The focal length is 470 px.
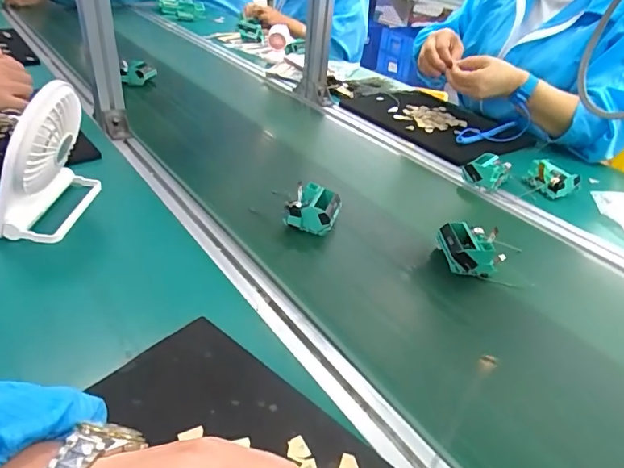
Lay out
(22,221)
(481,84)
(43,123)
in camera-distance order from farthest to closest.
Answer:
1. (481,84)
2. (22,221)
3. (43,123)

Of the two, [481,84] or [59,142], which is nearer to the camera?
[59,142]

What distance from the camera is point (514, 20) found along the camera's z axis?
0.972 metres

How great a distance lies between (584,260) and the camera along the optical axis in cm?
61.2

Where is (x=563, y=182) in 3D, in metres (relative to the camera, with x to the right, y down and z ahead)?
(0.401, -0.081, 0.740)

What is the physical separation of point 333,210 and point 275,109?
601mm

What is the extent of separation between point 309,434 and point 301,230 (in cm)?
30.1

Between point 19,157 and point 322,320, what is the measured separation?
1.161 ft

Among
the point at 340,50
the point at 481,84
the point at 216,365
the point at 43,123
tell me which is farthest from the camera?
the point at 340,50

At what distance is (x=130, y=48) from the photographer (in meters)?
1.423

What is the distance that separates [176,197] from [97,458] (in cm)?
43.6

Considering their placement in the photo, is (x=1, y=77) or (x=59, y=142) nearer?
(x=59, y=142)

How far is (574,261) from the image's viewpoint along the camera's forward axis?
61.7 cm

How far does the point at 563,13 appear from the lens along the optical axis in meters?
0.902

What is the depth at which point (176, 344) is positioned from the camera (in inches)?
16.58

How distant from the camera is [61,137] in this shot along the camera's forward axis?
20.87 inches

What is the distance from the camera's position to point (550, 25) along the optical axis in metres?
0.914

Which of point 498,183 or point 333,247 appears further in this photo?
point 498,183

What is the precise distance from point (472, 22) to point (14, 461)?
1134mm

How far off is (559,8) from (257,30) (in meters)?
0.831

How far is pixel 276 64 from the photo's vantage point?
4.072 feet

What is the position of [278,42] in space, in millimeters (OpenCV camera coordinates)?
(-95, -543, 1318)

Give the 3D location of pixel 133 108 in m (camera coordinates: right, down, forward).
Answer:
(-0.417, -0.293, 1.087)
